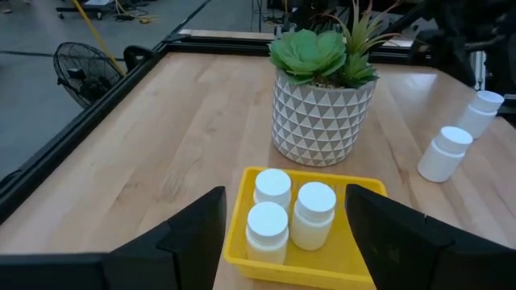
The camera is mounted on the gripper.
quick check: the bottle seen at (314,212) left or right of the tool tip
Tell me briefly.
Right, as far as I can tell.
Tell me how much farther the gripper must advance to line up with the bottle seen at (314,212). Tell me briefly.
10.5cm along the approach axis.
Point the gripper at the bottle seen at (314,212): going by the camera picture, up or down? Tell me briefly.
Down, in the camera frame.
